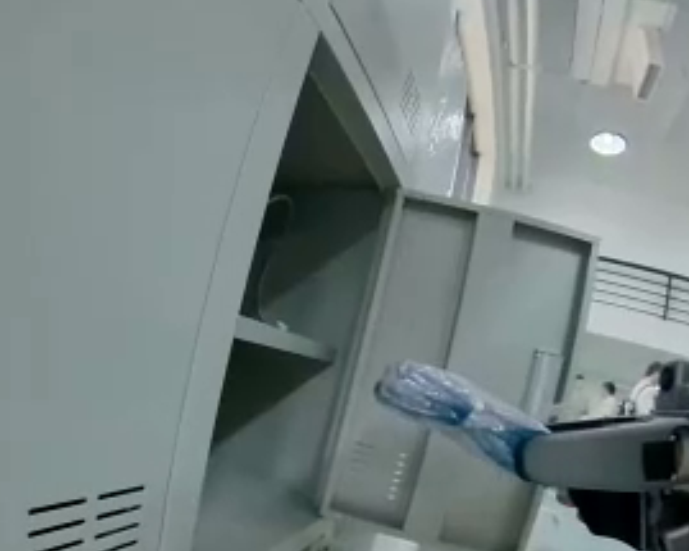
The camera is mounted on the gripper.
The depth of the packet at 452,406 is 7.7 inches.
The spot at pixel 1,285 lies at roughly 4.3 inches from the camera.
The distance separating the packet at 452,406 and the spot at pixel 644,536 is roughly 6.7 inches.
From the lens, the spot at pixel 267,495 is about 17.2 inches away.
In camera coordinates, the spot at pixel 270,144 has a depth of 9.8 inches.
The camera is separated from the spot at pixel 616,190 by 204.7 inches.
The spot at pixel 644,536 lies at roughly 7.1 inches from the camera.
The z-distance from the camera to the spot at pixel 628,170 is 202.7 inches.
